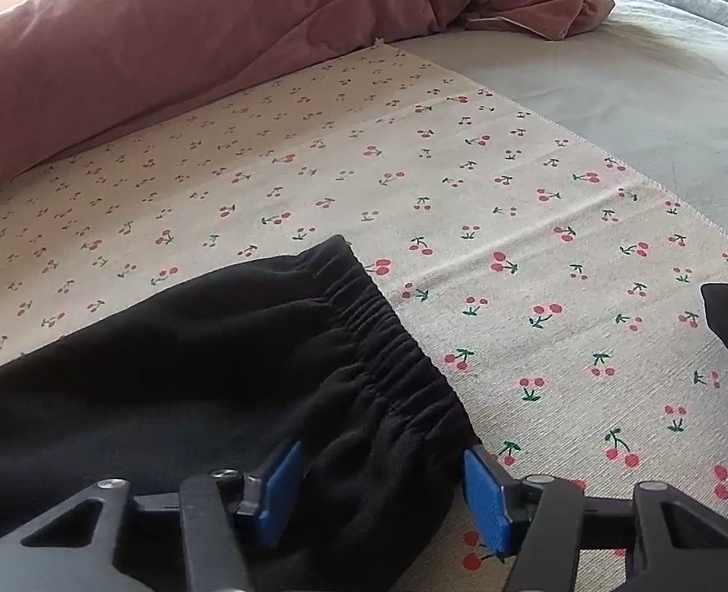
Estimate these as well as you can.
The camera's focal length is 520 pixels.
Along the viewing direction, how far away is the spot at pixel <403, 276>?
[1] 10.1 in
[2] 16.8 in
1
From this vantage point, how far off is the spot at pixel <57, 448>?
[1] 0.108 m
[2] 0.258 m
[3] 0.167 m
3
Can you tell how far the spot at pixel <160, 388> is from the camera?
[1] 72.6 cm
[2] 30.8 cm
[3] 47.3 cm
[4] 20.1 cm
4
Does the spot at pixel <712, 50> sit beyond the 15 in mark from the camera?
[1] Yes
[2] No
1
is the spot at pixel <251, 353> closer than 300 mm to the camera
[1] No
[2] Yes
2
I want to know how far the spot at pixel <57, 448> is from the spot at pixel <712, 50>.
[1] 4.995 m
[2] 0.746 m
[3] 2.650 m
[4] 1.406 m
2
